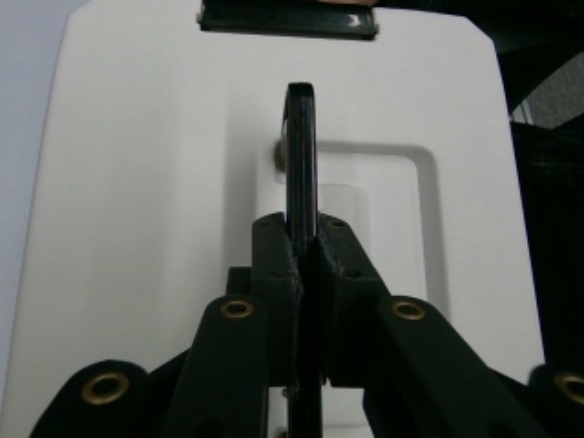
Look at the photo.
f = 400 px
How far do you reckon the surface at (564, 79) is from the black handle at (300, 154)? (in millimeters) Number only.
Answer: 1595
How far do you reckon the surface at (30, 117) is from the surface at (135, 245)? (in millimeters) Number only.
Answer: 247
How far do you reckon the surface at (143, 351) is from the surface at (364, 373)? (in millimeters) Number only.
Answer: 112
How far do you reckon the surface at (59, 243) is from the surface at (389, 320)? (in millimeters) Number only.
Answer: 148
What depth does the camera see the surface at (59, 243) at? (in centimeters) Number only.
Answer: 16.2
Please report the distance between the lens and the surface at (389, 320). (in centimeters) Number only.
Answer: 7.0
